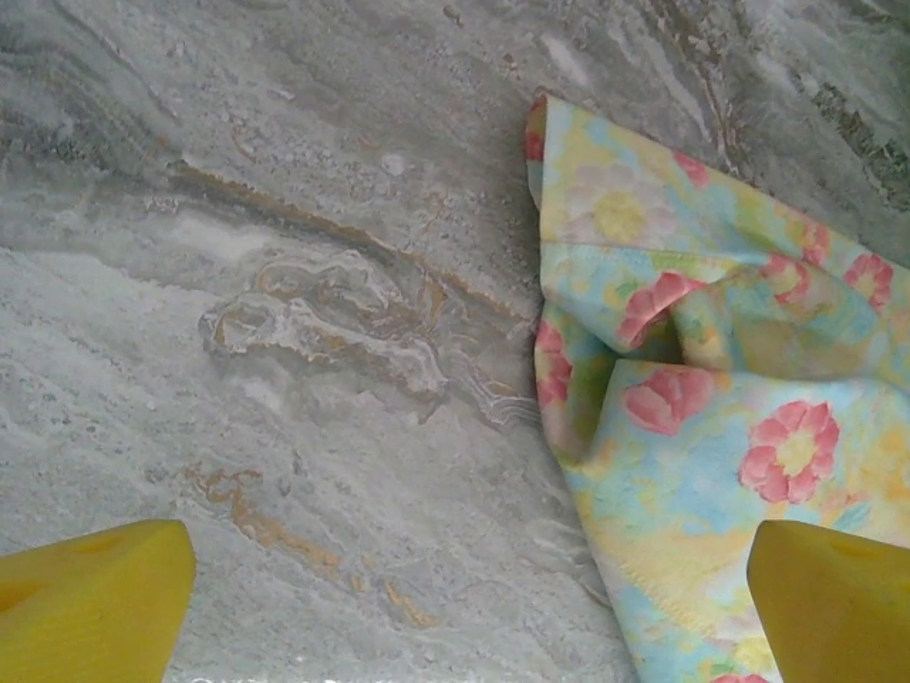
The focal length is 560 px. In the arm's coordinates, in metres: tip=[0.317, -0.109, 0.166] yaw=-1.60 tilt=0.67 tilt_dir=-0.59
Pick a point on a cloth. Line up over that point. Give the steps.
Cloth: at (721, 349)
Where the gripper would land: (328, 464)
Offset right in the picture: about 0.156 m
Offset up in the picture: about 0.048 m
Picture right, in the arm's axes = (cos(yaw), sin(yaw)) = (cos(-1.60), sin(-1.60)) = (-0.029, -1.000)
Picture up, in the arm's axes = (-sin(yaw), cos(yaw)) = (1.000, -0.029)
Move = offset right * picture right + offset up * picture up = 0.156 * (-0.029, -1.000) + 0.048 * (1.000, -0.029) = (0.043, -0.157) m
New position = tip + move = (0.317, -0.109) + (0.043, -0.157) = (0.360, -0.266) m
Length of the move = sqrt(0.043^2 + (-0.157)^2) = 0.163 m
Already lined up (within 0.02 m)? 0.163 >= 0.02, so no
